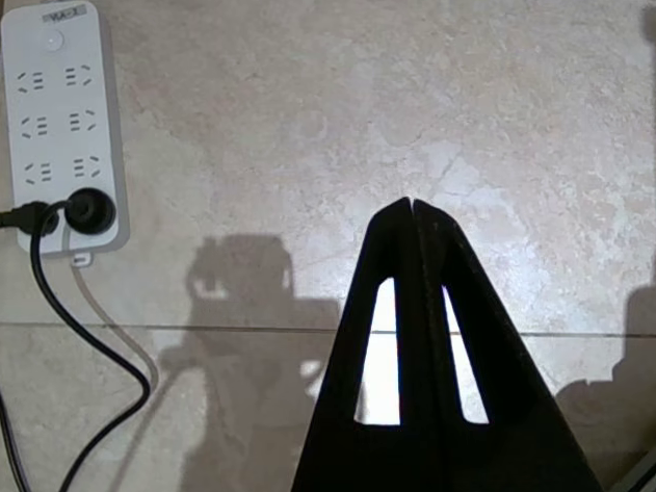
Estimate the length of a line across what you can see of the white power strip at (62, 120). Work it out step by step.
Actual span: about 22.6 cm
Endpoints: (53, 3), (74, 252)
Span in the image = sqrt((74 - 53)^2 + (252 - 3)^2) = 250 px
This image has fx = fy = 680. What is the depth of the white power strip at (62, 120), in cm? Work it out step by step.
Depth = focal length * actual span / span in the image = 680 * 22.6 / 250 = 61.5 cm
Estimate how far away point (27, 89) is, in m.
0.597
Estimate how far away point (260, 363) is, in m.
0.612
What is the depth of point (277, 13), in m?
0.647
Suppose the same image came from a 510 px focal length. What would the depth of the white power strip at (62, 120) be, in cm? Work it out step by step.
Depth = focal length * actual span / span in the image = 510 * 22.6 / 250 = 46.1 cm
